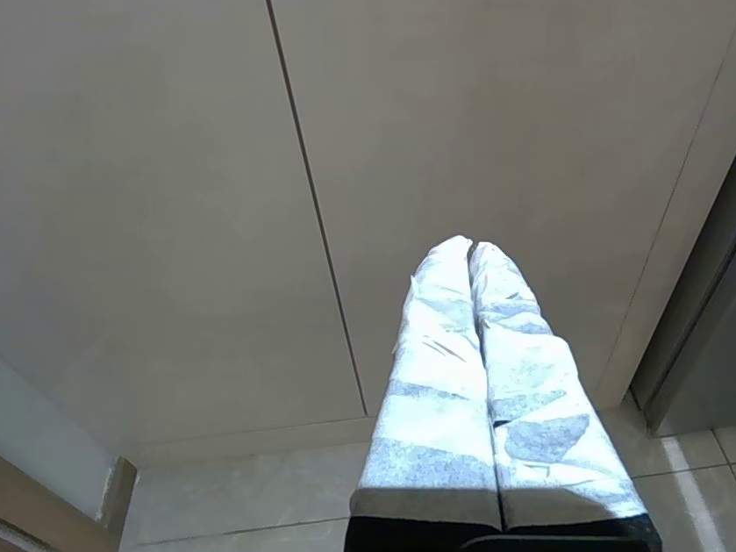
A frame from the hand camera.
From where the picture was taken, the surface at <81, 456> is about 1.118 m away.
Of the surface at <434, 126> and the surface at <289, 414>, the one with the larger depth is the surface at <289, 414>.
Straight-line distance, the surface at <312, 135> to the surface at <203, 9>: 0.163 m.
The estimated depth of the surface at <682, 386> from the camera is 0.952 m.
The z-distance from the camera to the surface at <212, 201> is 0.717 m.
